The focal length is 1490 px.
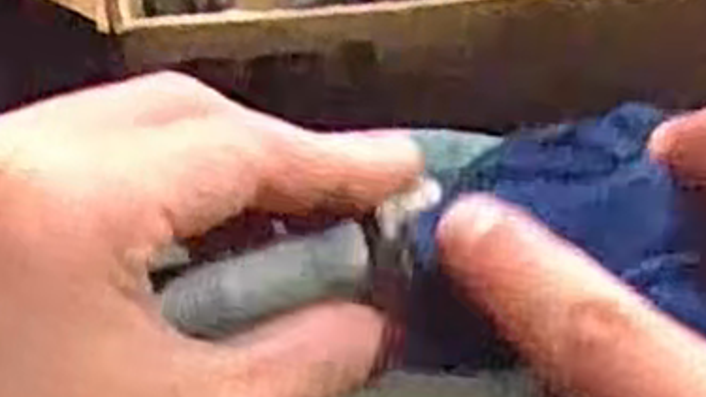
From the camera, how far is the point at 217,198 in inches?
10.11

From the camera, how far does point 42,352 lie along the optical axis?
9.48 inches

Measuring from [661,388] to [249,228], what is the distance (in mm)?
96

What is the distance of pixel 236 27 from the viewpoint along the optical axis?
64.6cm

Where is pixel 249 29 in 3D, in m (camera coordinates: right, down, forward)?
(-0.045, -0.074, 0.648)

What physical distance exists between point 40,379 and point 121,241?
2.5 cm

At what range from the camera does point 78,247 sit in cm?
24.0

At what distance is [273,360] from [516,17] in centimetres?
42.1

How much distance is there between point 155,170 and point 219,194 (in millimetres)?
15

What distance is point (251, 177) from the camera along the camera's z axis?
26.0cm

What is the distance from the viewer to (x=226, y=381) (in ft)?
0.85

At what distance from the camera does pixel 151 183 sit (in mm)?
244

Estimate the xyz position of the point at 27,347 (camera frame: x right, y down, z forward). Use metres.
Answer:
(-0.052, 0.024, 0.240)

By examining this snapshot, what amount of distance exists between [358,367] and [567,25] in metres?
0.41

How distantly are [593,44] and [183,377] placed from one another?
0.46m

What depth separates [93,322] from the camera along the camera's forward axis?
0.24 meters

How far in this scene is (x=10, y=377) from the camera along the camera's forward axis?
23.9cm

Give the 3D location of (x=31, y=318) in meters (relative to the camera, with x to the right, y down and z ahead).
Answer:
(-0.051, 0.019, 0.239)
